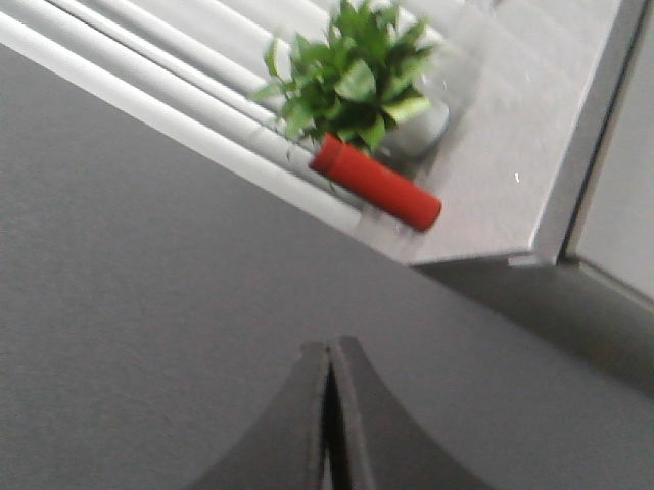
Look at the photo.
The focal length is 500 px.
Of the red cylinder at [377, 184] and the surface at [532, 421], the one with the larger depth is the red cylinder at [377, 184].
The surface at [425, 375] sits 453 mm from the camera.
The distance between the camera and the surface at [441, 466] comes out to 66 mm.
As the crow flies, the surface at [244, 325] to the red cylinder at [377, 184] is 426 mm.
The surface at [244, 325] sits 400 mm from the camera.
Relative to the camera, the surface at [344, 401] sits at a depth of 86 mm.
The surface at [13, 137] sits 434 mm from the camera.
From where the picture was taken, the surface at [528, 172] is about 602 mm away.
